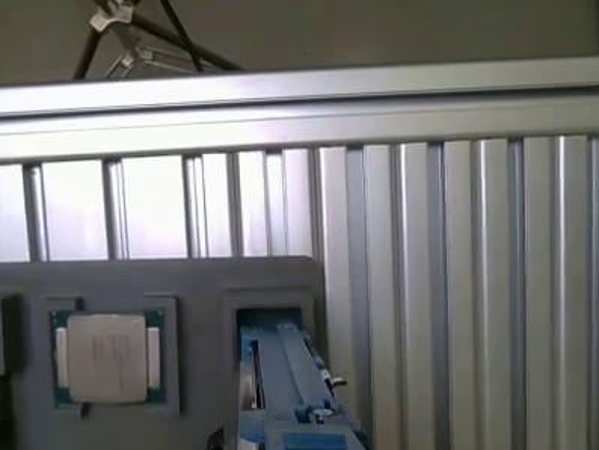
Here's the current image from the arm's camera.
What's the straight distance from pixel 495,109 over to pixel 196,27, in inches?
=> They're about 34 inches apart.
What's the camera's distance to pixel 273,252, in inches?
=> Around 12 inches.
Report the depth value at pixel 557,59. Give it in inches.
=> Somewhere near 12 inches.
is the camera less than 5 inches away from pixel 58,189
True or false?
=> false
How far away does pixel 136,222 sit from the point where this was shot, in inches?
=> That's 11 inches.
So is pixel 196,27 further from the camera than 20 inches, would you say? True or false?
=> true
Q: distance between pixel 273,252 and pixel 557,59, in inches?
=> ~7 inches
How far does the camera sit from pixel 231,206, in inches?
=> Roughly 12 inches.
